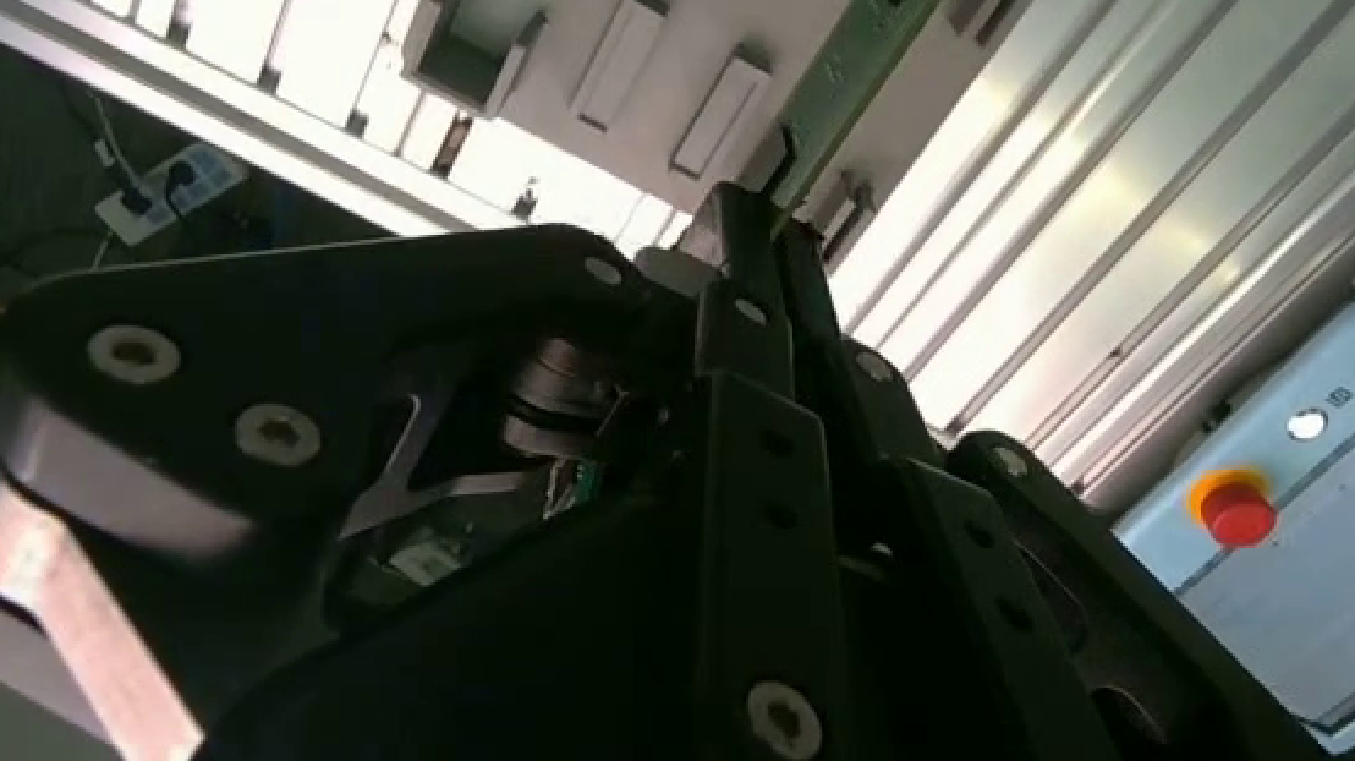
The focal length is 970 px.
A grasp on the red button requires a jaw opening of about 0.027 m.
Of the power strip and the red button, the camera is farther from the power strip.
